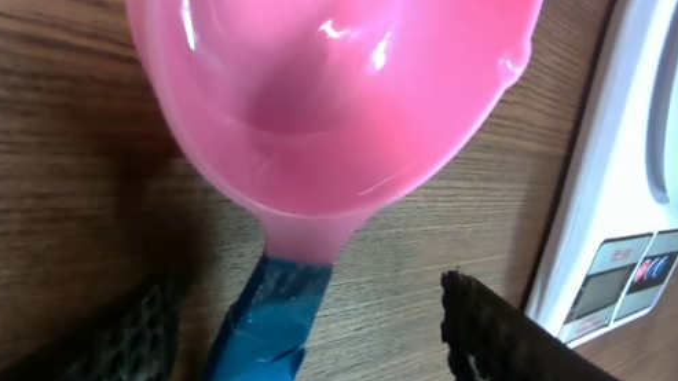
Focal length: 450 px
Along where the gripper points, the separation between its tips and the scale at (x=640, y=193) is 94 mm.
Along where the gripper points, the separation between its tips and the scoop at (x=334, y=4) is 29 mm.
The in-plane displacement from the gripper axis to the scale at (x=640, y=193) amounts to 143 mm to the right and 36 mm down.
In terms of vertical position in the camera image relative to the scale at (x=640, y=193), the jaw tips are further down.
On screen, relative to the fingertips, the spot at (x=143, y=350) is lower.
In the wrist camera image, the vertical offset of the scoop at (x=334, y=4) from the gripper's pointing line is 55 mm up.
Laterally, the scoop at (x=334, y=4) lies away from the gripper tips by 4 mm to the right.
